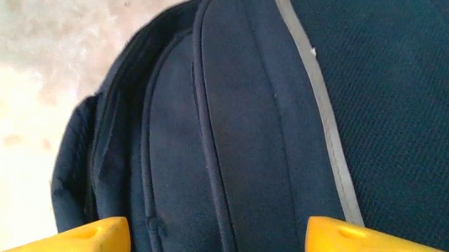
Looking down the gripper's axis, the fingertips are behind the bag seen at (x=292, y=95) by 82 mm.
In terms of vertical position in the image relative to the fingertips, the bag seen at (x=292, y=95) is further up.
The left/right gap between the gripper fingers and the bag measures 37 mm to the right.
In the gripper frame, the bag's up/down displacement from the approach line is 7 mm up.
